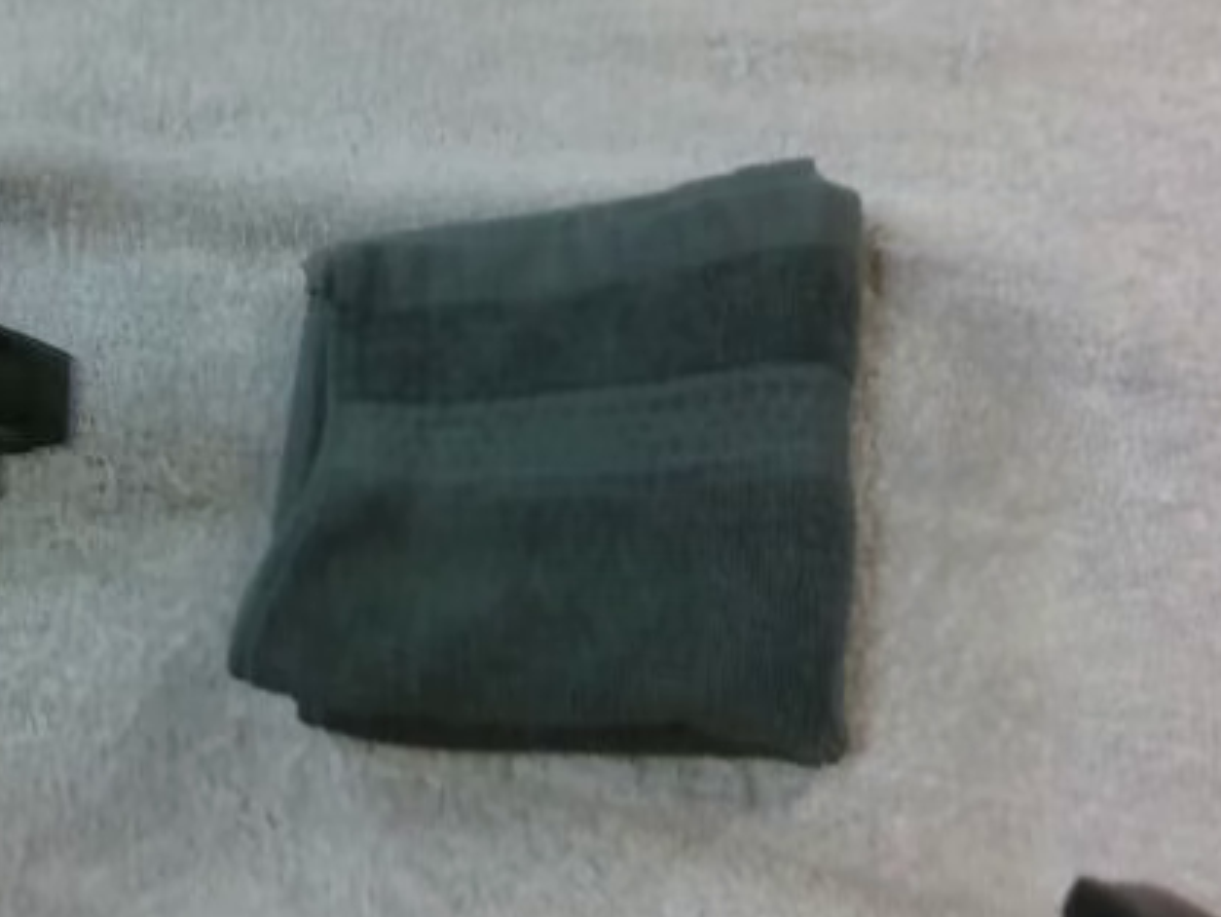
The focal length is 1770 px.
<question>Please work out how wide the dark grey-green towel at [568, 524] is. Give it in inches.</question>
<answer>5.9 in.</answer>
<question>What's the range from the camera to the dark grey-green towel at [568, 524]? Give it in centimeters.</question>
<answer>45.9 cm.</answer>
